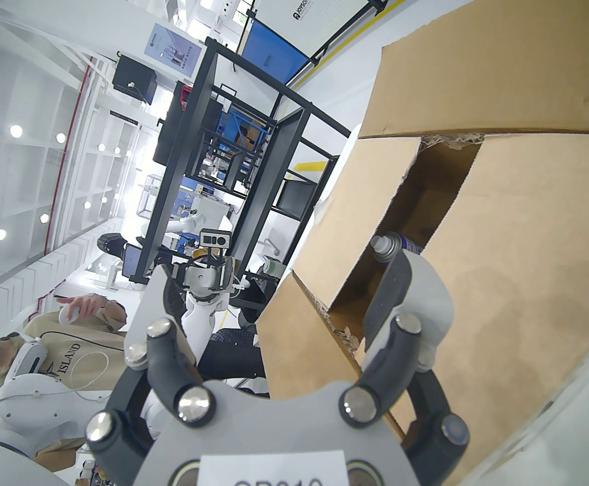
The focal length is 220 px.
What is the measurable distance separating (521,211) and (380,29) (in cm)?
274.1

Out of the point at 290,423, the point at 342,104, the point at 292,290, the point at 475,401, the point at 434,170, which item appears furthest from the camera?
the point at 342,104

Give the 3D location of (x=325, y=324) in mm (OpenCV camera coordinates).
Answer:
(47, 97, 268)

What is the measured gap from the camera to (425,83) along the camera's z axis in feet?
0.726

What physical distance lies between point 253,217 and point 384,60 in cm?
68.1

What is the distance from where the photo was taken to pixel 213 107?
3001 mm

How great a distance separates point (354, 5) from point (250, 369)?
3.373 m

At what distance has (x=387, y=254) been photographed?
0.951 ft

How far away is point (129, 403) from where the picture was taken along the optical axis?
6.7 cm

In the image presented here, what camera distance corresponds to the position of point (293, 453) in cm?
4.9

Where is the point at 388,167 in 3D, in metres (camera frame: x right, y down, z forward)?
(0.117, -0.087, 0.250)

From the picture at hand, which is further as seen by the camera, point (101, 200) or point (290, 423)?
point (101, 200)

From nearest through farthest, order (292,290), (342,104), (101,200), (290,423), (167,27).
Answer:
(290,423) < (292,290) < (342,104) < (167,27) < (101,200)

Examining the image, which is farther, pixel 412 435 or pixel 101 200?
pixel 101 200

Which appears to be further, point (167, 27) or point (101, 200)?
point (101, 200)

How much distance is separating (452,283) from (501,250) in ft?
0.127

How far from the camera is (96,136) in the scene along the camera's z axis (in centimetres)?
402.6

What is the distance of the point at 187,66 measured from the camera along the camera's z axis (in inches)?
116.44

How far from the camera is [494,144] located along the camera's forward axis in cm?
15.9

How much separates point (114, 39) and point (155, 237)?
3811 millimetres

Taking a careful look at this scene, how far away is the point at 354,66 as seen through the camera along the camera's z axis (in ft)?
6.947

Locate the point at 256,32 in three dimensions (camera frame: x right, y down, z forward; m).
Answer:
(-0.411, -2.987, 2.964)

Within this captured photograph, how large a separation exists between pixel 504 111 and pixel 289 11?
356.1 cm
